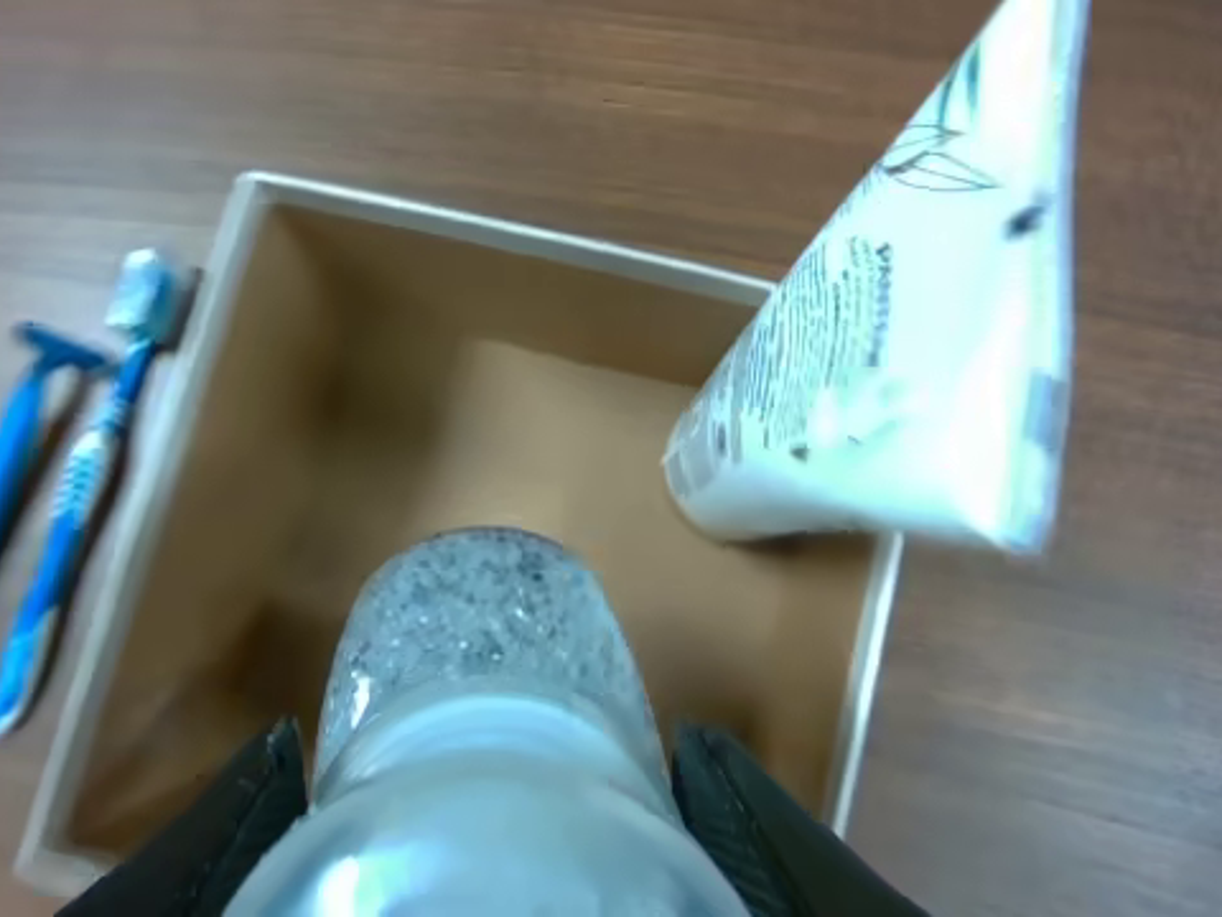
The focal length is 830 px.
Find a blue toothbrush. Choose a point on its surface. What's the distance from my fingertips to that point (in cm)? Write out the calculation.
Where the fingertips would meet: at (512, 759), depth ≈ 9.5 cm
Blue toothbrush: at (151, 284), depth ≈ 30.6 cm
Forward = object depth − fingertip depth = 30.6 − 9.5 = 21.1 cm
Right of the fingertips ≈ -13.5 cm
Down from the fingertips ≈ -9.9 cm
Straight-line distance = √(forward² + right² + down²) = √(21.1² + (-13.5)² + (-9.9)²) = 26.9 cm
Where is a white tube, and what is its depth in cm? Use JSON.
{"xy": [874, 419], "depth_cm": 11.3}
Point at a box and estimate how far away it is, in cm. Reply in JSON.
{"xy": [446, 360], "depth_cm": 31.4}
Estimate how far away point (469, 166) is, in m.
0.328
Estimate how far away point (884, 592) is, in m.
0.192
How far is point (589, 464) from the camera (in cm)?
30.3
